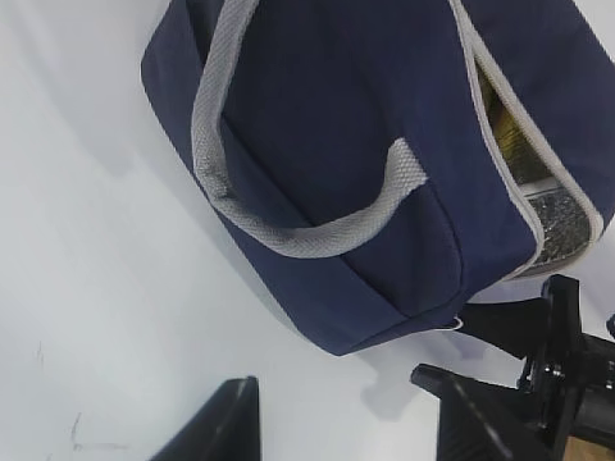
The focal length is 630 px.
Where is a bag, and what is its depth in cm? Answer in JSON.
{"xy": [406, 141], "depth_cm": 25.1}
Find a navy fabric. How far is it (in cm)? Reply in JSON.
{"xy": [352, 62], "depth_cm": 26.0}
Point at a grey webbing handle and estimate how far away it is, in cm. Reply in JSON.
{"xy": [329, 240], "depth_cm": 28.4}
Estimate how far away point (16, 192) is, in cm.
38.8
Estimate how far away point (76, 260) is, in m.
0.39
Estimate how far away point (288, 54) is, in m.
0.28
